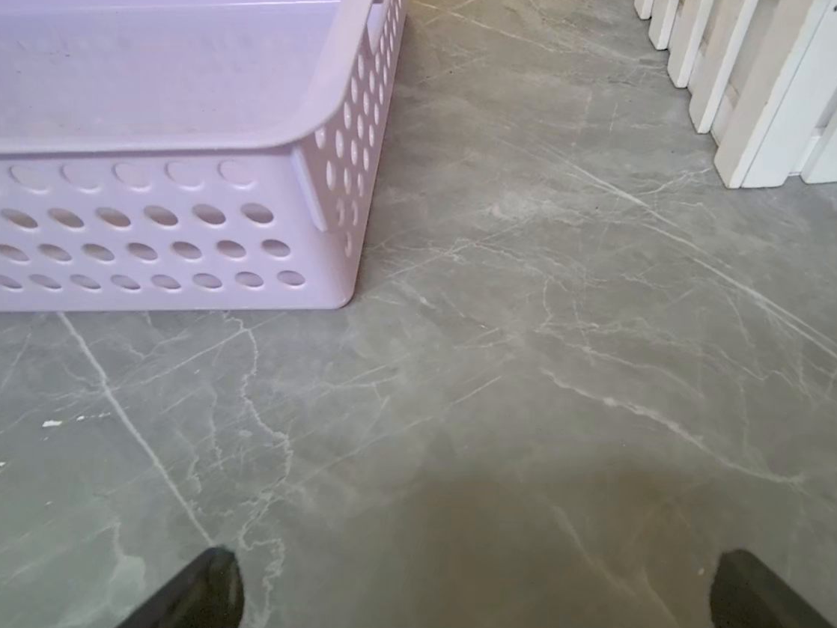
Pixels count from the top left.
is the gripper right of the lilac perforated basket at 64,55 Yes.
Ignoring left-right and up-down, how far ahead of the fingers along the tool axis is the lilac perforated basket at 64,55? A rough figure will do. ~27 centimetres.
